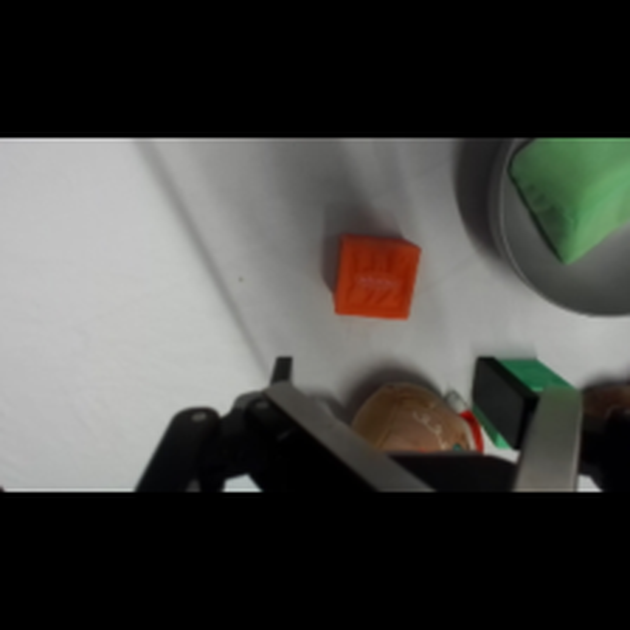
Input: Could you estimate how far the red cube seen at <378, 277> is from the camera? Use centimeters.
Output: Approximately 24.7 cm.
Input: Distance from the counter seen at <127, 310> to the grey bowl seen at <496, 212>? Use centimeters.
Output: That's roughly 31.5 cm.
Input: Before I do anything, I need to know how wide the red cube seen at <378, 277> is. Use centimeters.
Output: Roughly 5.8 cm.
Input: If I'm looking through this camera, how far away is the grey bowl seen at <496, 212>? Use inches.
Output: Approximately 9.1 in.
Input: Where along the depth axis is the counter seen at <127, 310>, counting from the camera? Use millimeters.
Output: It's roughly 315 mm from the lens.
